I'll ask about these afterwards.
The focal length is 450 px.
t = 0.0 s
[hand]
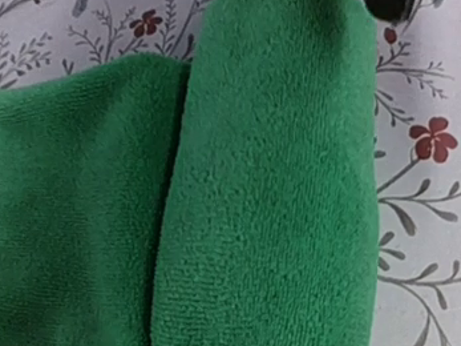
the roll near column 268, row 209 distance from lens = 9.3 cm.
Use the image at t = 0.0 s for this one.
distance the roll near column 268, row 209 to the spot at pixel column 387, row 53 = 10.3 cm.
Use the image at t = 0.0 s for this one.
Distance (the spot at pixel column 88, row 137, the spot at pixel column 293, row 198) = 8.2 cm.
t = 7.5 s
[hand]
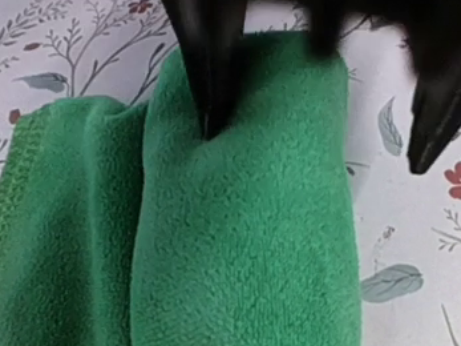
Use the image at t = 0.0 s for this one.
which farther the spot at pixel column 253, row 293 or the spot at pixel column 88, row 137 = The spot at pixel column 88, row 137.
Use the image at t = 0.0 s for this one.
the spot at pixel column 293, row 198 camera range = 9.3 cm.
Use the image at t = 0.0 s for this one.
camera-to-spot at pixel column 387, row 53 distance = 16.3 cm.
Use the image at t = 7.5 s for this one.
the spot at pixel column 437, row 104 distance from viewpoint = 11.2 cm.
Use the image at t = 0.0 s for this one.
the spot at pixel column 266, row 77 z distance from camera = 10.4 cm.
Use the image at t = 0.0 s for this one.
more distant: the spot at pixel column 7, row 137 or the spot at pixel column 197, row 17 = The spot at pixel column 197, row 17.
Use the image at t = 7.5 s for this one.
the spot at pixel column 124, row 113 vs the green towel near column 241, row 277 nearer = The green towel near column 241, row 277.
